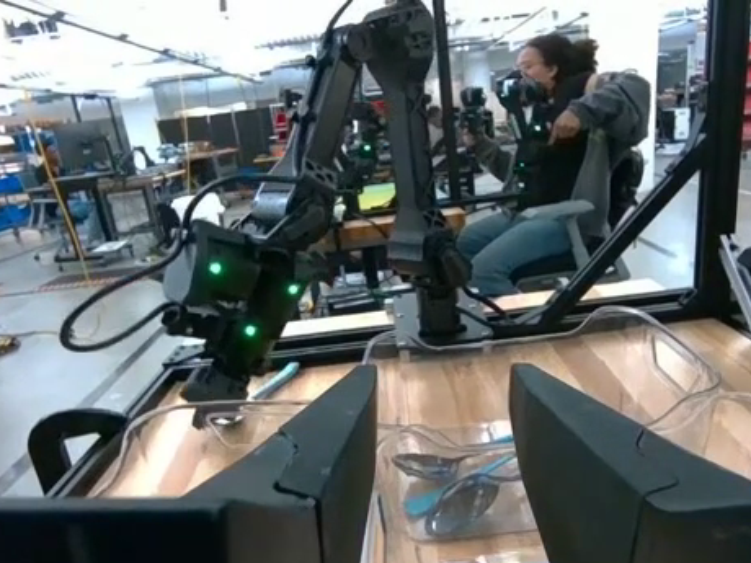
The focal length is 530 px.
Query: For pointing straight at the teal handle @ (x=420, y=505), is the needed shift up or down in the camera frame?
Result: Needs to go down.
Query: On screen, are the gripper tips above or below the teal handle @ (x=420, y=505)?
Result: In the picture, the gripper tips are above the teal handle @ (x=420, y=505).
